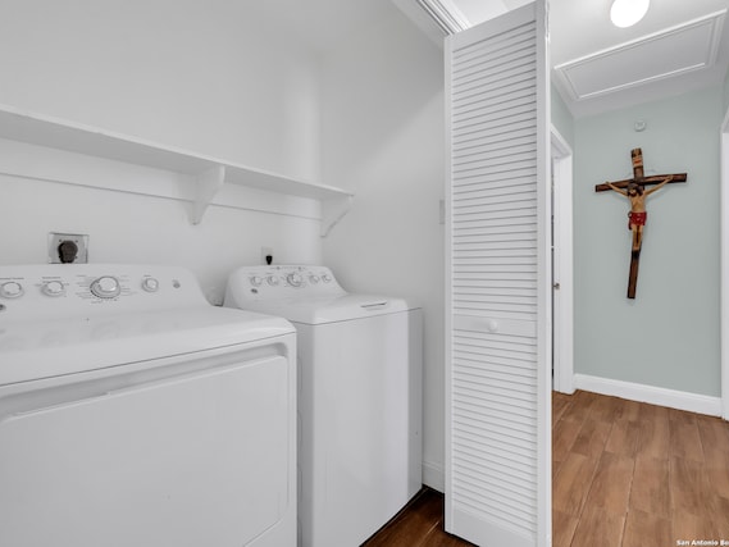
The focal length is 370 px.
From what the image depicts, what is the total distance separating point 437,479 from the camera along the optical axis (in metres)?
1.78

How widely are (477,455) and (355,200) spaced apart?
142cm

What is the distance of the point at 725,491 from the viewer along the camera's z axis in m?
1.69

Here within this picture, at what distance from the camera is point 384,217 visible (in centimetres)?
199

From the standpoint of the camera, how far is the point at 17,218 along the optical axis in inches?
49.8

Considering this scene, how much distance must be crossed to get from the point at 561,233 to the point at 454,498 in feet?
7.60

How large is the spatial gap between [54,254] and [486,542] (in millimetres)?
1918

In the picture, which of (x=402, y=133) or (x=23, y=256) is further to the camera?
(x=402, y=133)

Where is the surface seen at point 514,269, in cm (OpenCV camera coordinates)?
(56, -1, 136)

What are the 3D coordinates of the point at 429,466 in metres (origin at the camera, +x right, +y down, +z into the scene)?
(0.33, 0.96, 1.81)

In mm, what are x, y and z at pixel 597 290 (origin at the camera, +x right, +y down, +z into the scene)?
(1940, 138, 2995)

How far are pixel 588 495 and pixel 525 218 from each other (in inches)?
54.7

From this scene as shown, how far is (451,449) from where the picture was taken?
4.92ft

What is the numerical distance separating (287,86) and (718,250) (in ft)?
10.1

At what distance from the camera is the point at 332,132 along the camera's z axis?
7.37 feet

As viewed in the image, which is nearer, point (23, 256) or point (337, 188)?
point (23, 256)

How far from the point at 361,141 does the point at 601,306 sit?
2396 mm

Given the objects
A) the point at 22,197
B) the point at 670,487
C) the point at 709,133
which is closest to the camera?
the point at 22,197

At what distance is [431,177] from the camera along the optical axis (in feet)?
6.00

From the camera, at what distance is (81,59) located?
4.57ft

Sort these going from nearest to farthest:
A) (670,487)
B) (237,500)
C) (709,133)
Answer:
(237,500)
(670,487)
(709,133)

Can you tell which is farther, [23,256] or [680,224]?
[680,224]

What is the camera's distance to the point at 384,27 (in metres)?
2.00
